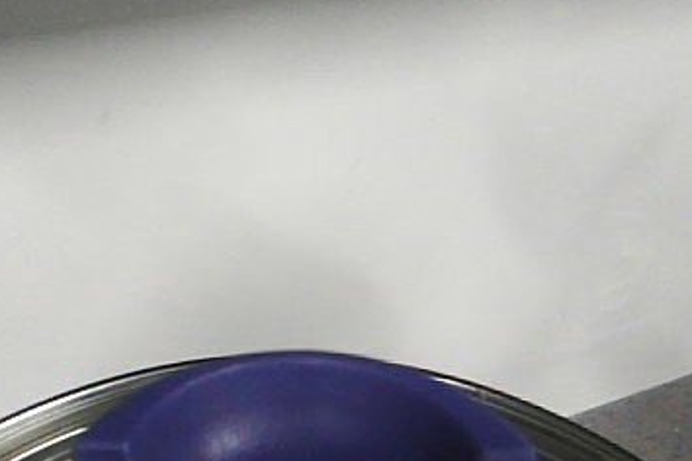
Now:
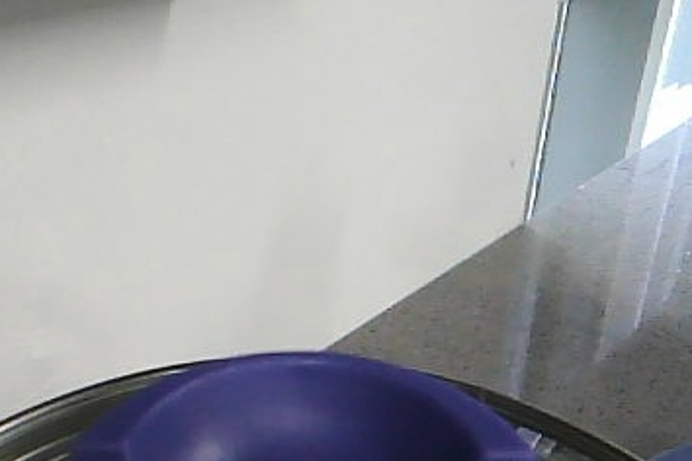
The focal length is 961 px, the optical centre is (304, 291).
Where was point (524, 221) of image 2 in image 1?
out of view
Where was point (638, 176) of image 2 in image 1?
out of view
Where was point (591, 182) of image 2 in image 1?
out of view
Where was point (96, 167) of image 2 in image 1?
out of view
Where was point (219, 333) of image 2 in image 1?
out of view
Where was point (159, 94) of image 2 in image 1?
out of view
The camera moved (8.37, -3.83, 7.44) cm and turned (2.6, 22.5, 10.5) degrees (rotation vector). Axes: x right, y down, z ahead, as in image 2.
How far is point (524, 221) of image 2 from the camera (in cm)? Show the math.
In image 1: out of view, so can't triangulate
Depth by eye: about 83.4 cm
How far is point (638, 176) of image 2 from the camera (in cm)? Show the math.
In image 1: out of view, so can't triangulate
Depth by eye: about 92.1 cm
